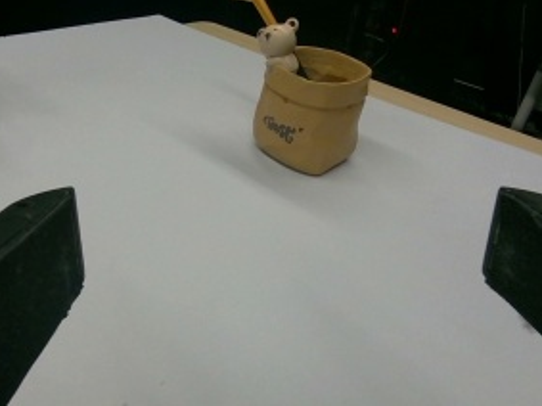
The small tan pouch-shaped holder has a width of 3.0 inches.
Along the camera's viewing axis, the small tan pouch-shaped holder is 11.5 inches out.
